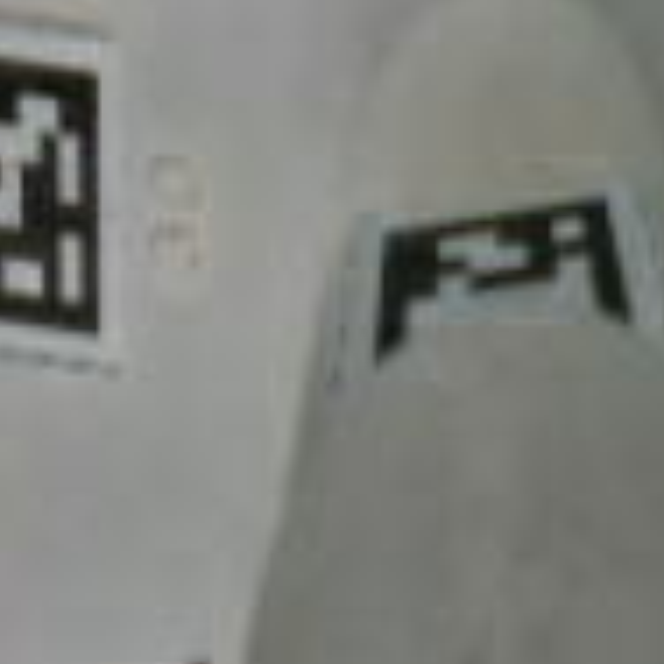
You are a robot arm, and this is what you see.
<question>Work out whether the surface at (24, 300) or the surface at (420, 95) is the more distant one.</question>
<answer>The surface at (24, 300)</answer>
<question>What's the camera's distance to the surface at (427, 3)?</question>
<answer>13.3 cm</answer>
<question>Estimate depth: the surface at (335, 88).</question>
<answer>13.8 cm</answer>
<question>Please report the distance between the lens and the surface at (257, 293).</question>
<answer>14.5 cm</answer>
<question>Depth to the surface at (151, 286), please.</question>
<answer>14.7 cm</answer>
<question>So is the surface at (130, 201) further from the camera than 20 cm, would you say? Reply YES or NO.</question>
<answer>NO</answer>
